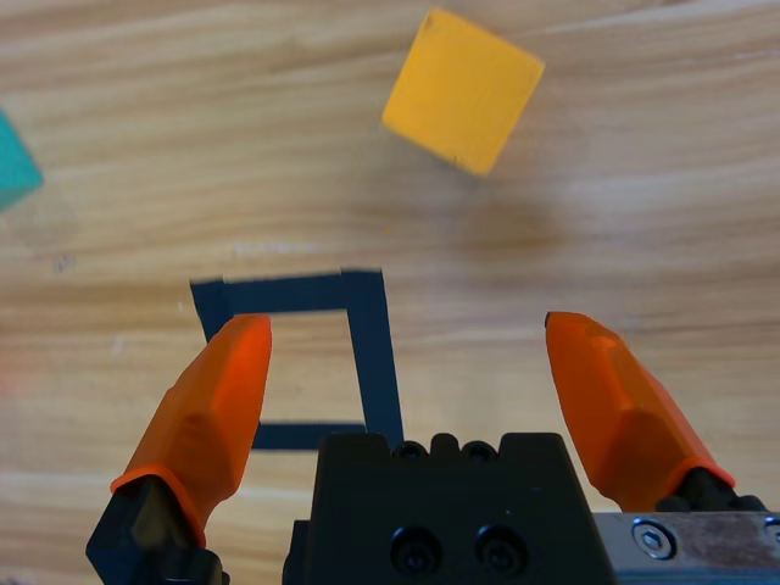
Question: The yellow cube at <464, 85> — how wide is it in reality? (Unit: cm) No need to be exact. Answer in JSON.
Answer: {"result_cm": 4}

